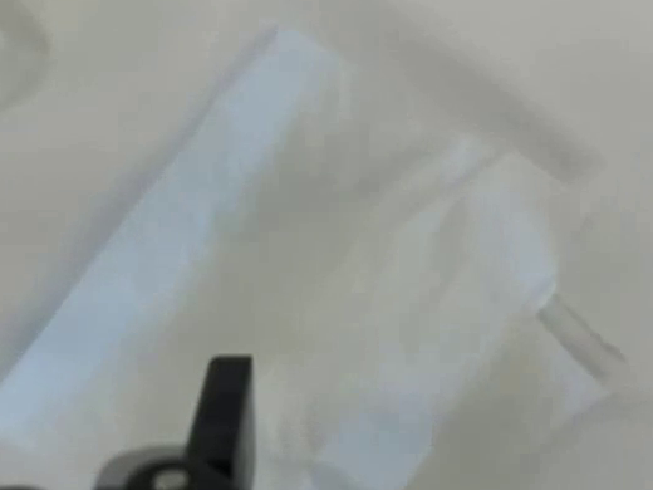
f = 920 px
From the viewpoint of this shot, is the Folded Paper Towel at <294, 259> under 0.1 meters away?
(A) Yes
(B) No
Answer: (B) No
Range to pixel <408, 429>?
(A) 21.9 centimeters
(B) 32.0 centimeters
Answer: (A) 21.9 centimeters
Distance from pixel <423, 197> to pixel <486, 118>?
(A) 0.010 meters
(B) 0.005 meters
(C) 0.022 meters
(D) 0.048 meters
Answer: (C) 0.022 meters
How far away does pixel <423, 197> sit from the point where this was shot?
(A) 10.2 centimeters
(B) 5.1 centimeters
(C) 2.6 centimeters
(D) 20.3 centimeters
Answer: (D) 20.3 centimeters
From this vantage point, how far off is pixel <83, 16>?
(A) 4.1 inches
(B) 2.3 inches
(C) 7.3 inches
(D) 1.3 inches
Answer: (C) 7.3 inches
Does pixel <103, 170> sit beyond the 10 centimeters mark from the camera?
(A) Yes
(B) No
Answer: (A) Yes
